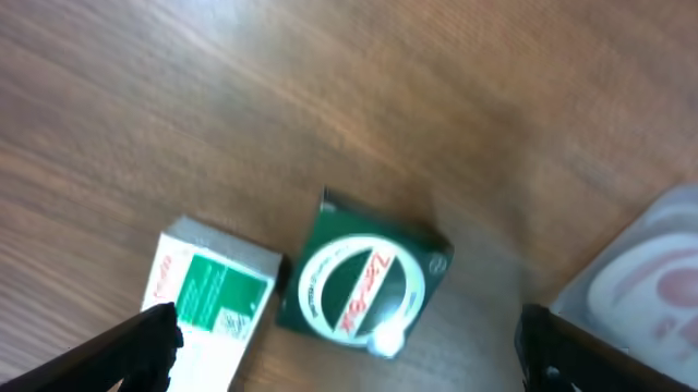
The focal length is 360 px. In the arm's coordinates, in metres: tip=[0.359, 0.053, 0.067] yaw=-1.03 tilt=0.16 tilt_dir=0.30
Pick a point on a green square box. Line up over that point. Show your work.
Green square box: at (363, 285)
Going straight down, the gripper lands at: (342, 239)
Error right in the image: about 0.010 m
Error up in the image: about -0.021 m
Image right, in the arm's axes = (cos(yaw), sin(yaw)) = (cos(-1.03), sin(-1.03)) = (0.515, -0.857)
Image up, in the arm's axes = (-sin(yaw), cos(yaw)) = (0.857, 0.515)
Move = error right * image right + error up * image up = 0.010 * (0.515, -0.857) + (-0.021) * (0.857, 0.515) = (-0.013, -0.019) m
New position = tip + move = (0.359, 0.053) + (-0.013, -0.019) = (0.346, 0.034) m
Distance to move = sqrt((-0.013)^2 + (-0.019)^2) = 0.023 m
Lined up to begin with (within 0.02 m)? 0.023 >= 0.02, so no
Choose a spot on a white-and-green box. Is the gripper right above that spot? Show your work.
White-and-green box: at (209, 294)
Going straight down, the gripper lands at: (342, 239)
Error right in the image: about -0.056 m
Error up in the image: about -0.026 m
Image right, in the arm's axes = (cos(yaw), sin(yaw)) = (cos(-1.03), sin(-1.03)) = (0.515, -0.857)
Image up, in the arm's axes = (-sin(yaw), cos(yaw)) = (0.857, 0.515)
Move = error right * image right + error up * image up = -0.056 * (0.515, -0.857) + (-0.026) * (0.857, 0.515) = (-0.051, 0.035) m
New position = tip + move = (0.359, 0.053) + (-0.051, 0.035) = (0.308, 0.088) m
Distance to move = sqrt((-0.051)^2 + 0.035^2) = 0.062 m
Lined up (within 0.02 m)? 0.062 >= 0.02, so no
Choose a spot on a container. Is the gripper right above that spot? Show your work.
Container: at (644, 294)
Going straight down, the gripper lands at: (342, 239)
Error right in the image: about 0.130 m
Error up in the image: about -0.023 m
Image right, in the arm's axes = (cos(yaw), sin(yaw)) = (cos(-1.03), sin(-1.03)) = (0.515, -0.857)
Image up, in the arm's axes = (-sin(yaw), cos(yaw)) = (0.857, 0.515)
Move = error right * image right + error up * image up = 0.130 * (0.515, -0.857) + (-0.023) * (0.857, 0.515) = (0.047, -0.123) m
New position = tip + move = (0.359, 0.053) + (0.047, -0.123) = (0.406, -0.070) m
Distance to move = sqrt(0.047^2 + (-0.123)^2) = 0.132 m
Lined up (within 0.02 m)? 0.132 >= 0.02, so no
